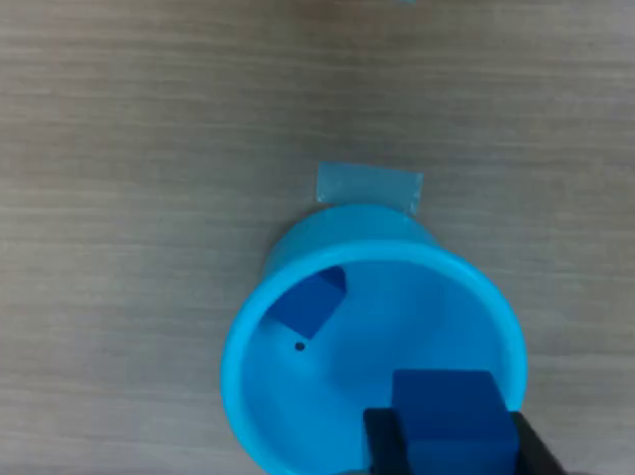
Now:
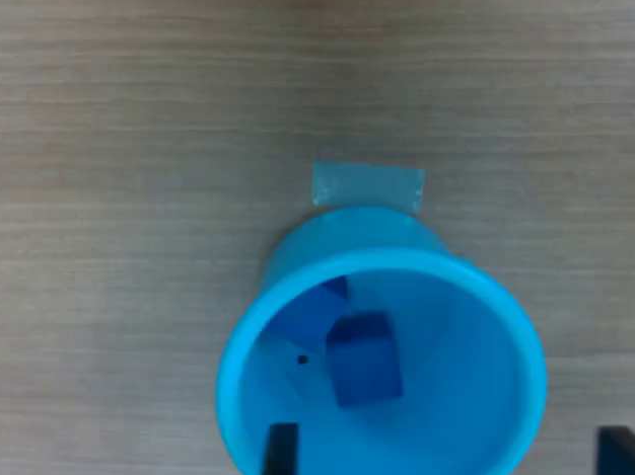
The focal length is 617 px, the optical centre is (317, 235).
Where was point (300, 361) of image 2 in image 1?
[297, 347]
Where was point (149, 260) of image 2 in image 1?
[159, 248]
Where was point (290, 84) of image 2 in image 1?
[300, 88]
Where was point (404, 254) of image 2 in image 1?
[399, 247]
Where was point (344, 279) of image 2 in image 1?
[342, 270]
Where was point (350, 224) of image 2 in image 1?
[350, 220]
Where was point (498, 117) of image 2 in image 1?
[494, 128]
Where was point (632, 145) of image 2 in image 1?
[619, 159]
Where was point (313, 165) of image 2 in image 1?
[318, 165]
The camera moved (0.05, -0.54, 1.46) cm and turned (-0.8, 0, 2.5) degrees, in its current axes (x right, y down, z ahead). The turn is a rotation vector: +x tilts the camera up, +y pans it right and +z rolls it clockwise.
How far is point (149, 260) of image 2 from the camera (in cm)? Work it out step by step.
Same point in image 1: (159, 248)
Lens distortion: small
Corrected for the turn = (159, 248) rotated by (0.8, 0, -2.5) degrees = (160, 246)
Disparity in y = 246 - 260 = -14 px
Pixels from centre = 246 - 235 = 11 px
Depth = (focal length * move down - pixels from centre * move ahead) / disparity = (617 * (-0.54) - 11 * 1.46) / (-14) = (-333.18 - 16.06) / (-14) = -349.24 / (-14) = 24.9 cm
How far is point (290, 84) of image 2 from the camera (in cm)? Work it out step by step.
Same point in image 1: (300, 88)
Lens distortion: small
Corrected for the turn = (300, 88) rotated by (0.8, 0, -2.5) degrees = (293, 80)
Disparity in y = 80 - 84 = -4 px, too small to triangulate
Depth by eye: about 22.9 cm
